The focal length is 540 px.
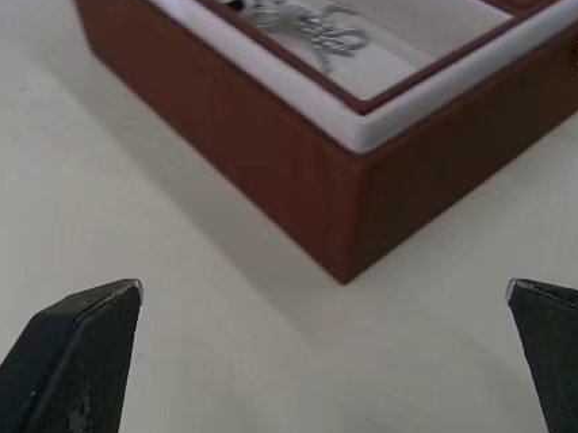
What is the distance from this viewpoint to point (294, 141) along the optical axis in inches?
5.87

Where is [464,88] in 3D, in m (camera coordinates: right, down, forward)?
(0.048, -0.035, 0.146)

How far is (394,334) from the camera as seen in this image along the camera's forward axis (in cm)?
15.4

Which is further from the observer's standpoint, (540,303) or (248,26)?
(248,26)

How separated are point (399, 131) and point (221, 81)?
0.196ft

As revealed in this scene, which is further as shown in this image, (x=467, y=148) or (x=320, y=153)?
(x=467, y=148)

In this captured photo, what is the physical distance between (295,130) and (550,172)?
0.11 m

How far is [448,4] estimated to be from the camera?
0.549ft

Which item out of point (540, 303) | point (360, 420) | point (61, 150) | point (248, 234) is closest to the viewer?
point (540, 303)

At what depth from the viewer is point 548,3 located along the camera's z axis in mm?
158

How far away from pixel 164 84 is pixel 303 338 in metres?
0.11

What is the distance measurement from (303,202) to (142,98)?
105 mm

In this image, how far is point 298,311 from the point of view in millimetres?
160

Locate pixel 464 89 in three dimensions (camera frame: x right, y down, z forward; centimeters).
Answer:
(4.8, -3.4, 14.7)

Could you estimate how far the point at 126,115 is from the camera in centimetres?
22.3

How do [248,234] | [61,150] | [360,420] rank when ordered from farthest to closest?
[61,150], [248,234], [360,420]

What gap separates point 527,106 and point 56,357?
0.536 feet

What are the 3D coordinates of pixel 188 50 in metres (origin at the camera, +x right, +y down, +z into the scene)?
(-0.032, -0.053, 0.172)

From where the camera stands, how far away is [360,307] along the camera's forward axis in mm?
161

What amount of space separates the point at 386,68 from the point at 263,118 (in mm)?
52

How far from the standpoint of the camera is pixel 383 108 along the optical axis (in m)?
0.13

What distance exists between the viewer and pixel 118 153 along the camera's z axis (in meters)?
0.21

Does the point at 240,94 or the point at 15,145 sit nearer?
the point at 240,94
